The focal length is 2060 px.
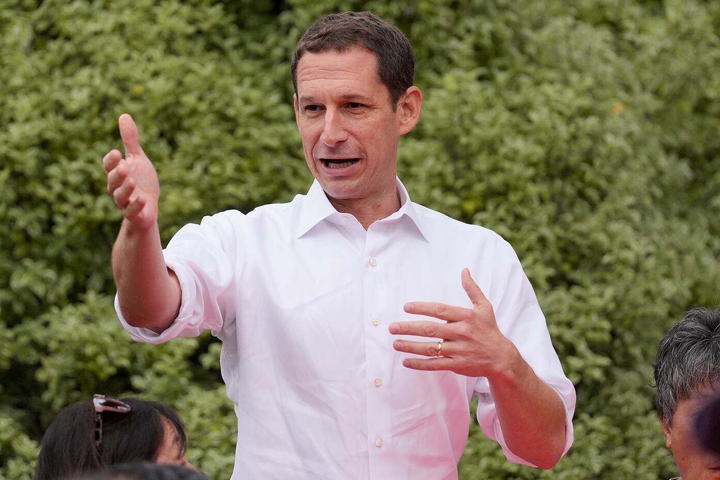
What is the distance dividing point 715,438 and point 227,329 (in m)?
1.66

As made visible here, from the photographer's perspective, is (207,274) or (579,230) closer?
(207,274)

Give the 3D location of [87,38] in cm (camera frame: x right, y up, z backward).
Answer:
(-132, 98, -998)

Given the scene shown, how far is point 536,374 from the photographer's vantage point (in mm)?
5421

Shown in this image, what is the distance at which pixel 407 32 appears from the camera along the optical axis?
34.6ft

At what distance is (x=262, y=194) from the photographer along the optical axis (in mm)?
10013

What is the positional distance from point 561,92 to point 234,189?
1.75m

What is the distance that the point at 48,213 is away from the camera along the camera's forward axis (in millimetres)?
9704

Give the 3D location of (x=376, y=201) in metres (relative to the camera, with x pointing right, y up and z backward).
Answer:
(0.05, 0.11, -5.93)

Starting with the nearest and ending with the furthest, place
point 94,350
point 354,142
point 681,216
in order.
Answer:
point 354,142 < point 94,350 < point 681,216

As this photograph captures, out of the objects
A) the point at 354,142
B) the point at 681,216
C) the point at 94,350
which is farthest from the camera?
the point at 681,216

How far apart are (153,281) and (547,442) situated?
4.04 ft

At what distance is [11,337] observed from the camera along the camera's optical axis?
30.5 feet

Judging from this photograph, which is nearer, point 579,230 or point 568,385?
point 568,385

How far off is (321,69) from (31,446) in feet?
11.8

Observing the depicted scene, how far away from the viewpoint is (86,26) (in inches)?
390

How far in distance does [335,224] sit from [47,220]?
13.8 ft

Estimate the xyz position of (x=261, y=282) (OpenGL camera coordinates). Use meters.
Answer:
(-0.26, -0.11, -5.55)

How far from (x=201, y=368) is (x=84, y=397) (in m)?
0.80

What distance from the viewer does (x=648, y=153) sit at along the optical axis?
11.0 meters

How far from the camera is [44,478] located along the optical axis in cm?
461

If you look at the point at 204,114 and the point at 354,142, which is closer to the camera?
the point at 354,142

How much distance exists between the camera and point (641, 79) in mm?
11919
